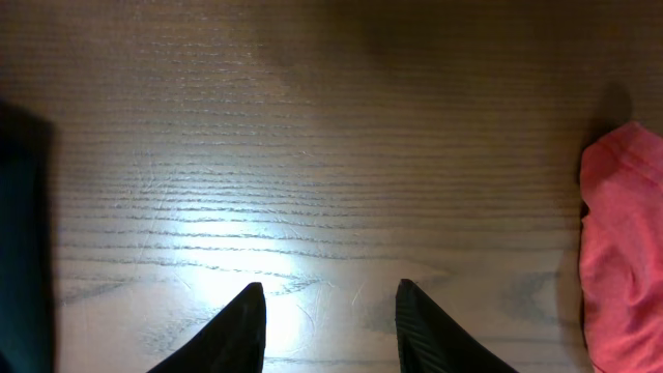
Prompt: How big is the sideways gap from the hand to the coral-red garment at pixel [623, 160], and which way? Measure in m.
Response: 0.155 m to the right

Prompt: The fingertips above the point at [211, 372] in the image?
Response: yes

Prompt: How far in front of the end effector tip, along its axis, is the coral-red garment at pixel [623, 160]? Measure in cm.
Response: 9.5 cm

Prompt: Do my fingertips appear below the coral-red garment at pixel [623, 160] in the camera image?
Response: yes

